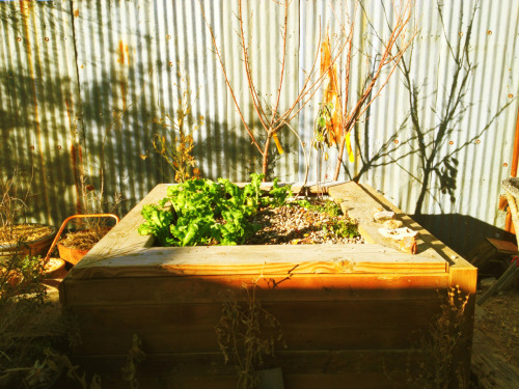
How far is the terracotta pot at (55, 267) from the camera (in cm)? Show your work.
Opposite edges: (43, 267), (65, 267)
Real span: about 20.8 cm
Apparent span = 65 - 43 = 22 px
Focal length: about 430 px
Depth = focal length * real span / apparent span = 430 * 20.8 / 22 = 406.5 cm
